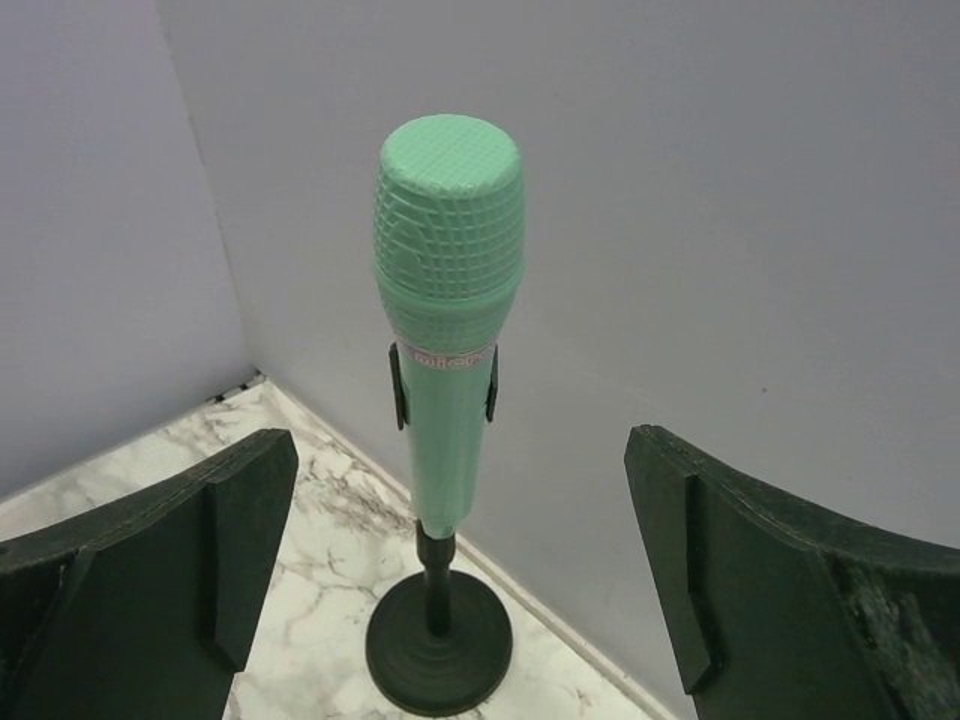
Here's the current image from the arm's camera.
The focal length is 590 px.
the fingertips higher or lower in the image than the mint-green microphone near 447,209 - lower
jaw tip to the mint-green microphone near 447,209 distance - 6 cm
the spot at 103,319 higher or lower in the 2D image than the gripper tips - higher
